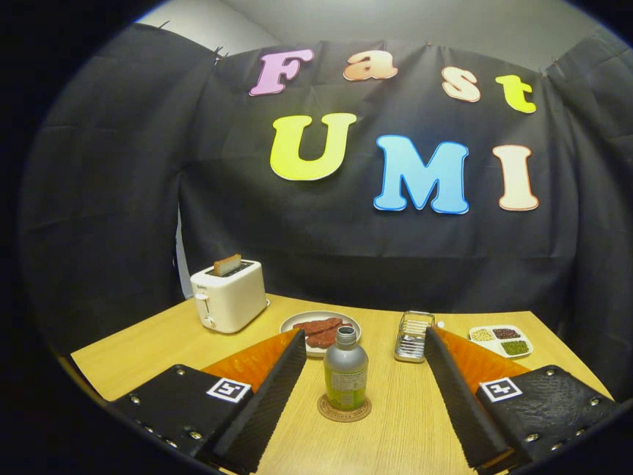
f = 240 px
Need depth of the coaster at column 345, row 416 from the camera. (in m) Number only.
0.283
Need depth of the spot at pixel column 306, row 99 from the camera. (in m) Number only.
0.855
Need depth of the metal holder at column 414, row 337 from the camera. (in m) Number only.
0.432
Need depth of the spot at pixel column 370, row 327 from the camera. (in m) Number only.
0.566
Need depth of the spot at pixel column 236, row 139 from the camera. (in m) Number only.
0.968
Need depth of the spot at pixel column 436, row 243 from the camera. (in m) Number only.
0.717
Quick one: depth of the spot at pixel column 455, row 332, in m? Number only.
0.491
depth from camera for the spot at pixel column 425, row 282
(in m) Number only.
0.737
